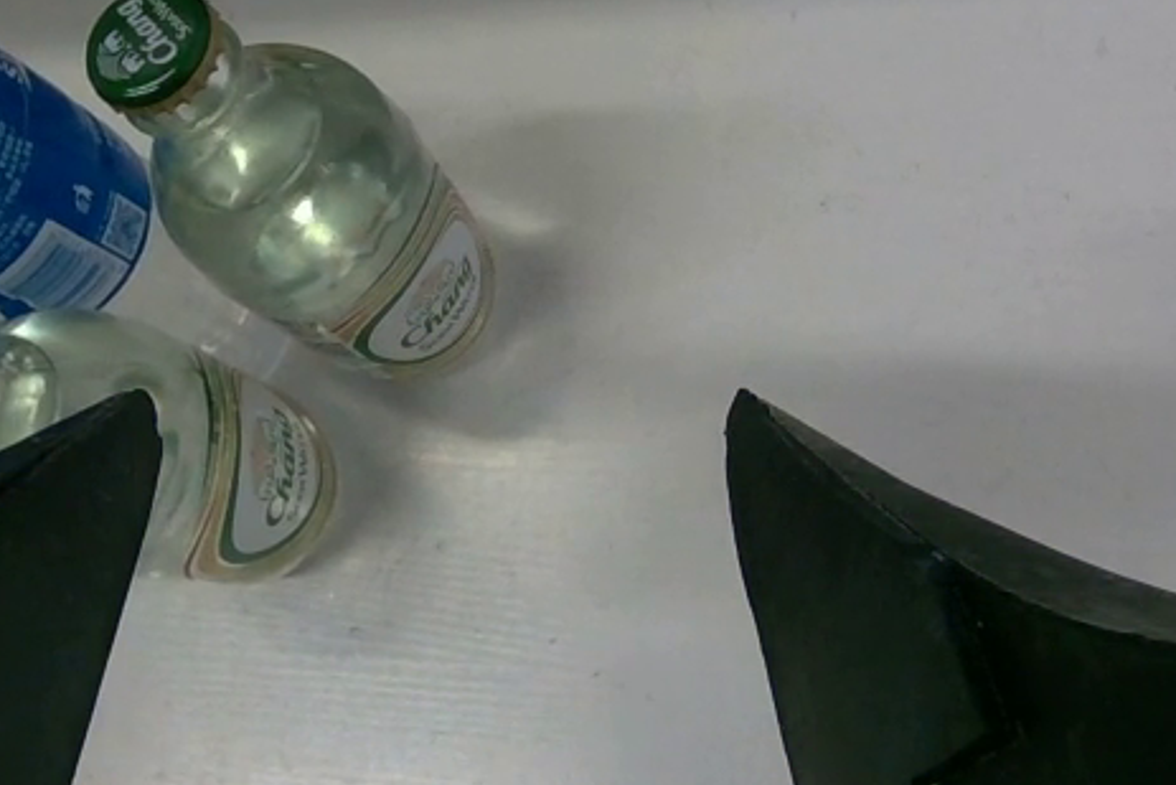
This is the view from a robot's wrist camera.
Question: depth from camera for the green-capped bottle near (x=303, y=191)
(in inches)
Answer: 8.6 in

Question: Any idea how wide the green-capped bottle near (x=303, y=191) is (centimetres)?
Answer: 5.8 cm

